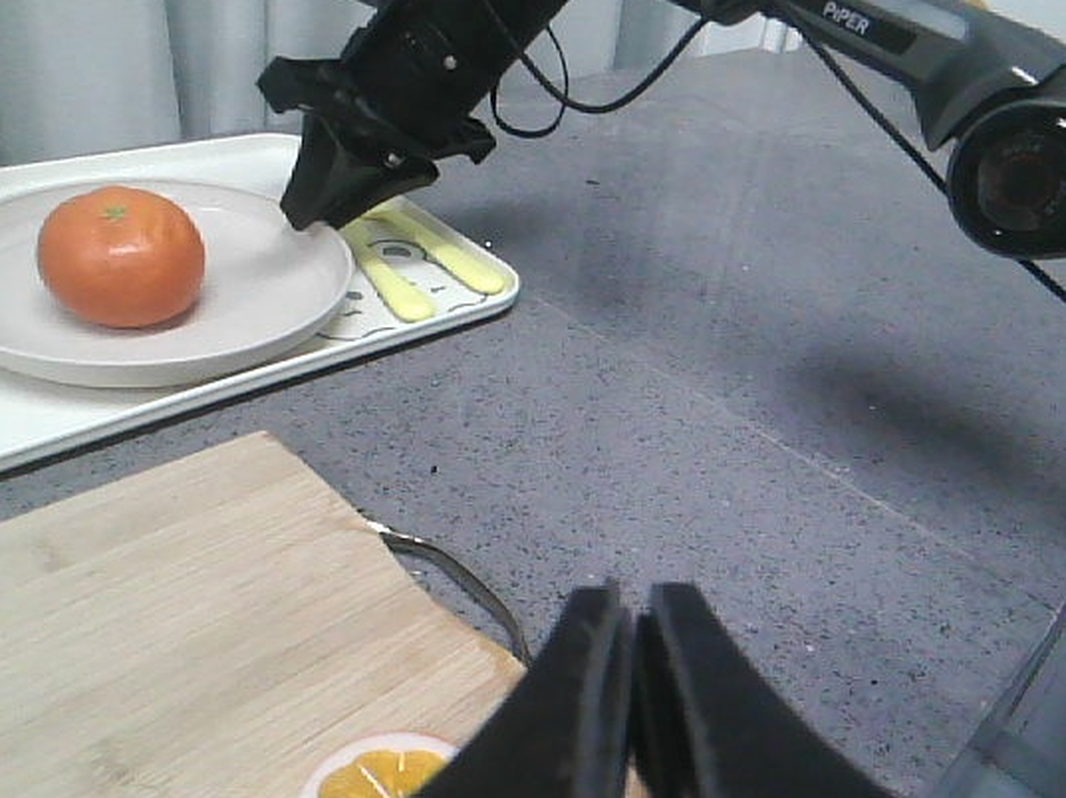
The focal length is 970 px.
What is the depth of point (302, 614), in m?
0.346
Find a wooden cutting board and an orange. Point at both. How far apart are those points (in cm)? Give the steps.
Wooden cutting board: at (209, 624), depth ~ 33.6 cm
Orange: at (118, 249), depth ~ 45.3 cm
Difference in the image plane ~ 17.5 cm
Depth difference = 45.3 - 33.6 = 11.7 cm
Straight-line distance = sqrt(difference in the image plane**2 + depth difference**2) = sqrt(17.5**2 + 11.7**2) = 21.1 cm
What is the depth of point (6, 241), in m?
0.521
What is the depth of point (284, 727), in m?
0.308
